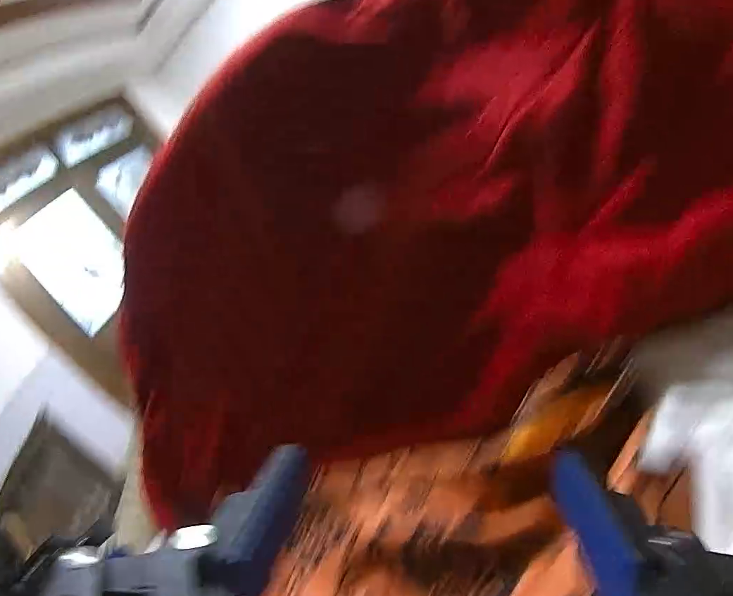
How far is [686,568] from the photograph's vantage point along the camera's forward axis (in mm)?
53

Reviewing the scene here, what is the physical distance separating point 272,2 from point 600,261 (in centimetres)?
417.3

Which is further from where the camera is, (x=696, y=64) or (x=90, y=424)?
(x=90, y=424)

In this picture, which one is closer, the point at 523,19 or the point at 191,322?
the point at 523,19

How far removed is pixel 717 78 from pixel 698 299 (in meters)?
0.137

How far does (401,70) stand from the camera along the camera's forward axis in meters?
0.363

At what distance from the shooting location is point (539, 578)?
190 mm

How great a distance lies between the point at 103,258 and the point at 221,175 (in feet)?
9.989

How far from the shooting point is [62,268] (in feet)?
8.394

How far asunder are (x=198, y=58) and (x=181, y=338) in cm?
427.0

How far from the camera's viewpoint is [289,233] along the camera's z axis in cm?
39.7

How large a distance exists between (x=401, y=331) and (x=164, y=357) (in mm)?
376

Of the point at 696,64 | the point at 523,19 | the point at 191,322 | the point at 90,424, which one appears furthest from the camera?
the point at 90,424

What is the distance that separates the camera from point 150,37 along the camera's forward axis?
317.4cm

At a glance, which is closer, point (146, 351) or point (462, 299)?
point (462, 299)

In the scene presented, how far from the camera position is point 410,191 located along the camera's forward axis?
0.338m

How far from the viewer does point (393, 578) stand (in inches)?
10.45

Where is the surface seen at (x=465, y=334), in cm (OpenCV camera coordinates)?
(6.8, 2.5, 29.5)

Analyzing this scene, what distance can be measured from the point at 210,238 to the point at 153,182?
153 mm

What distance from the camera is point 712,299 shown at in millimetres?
204

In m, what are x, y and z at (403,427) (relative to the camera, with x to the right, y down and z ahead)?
(0.027, 0.098, 0.320)

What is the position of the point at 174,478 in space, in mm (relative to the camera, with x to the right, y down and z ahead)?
(-283, 248, 539)

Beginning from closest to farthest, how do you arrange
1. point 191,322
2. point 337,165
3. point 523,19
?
point 523,19 < point 337,165 < point 191,322
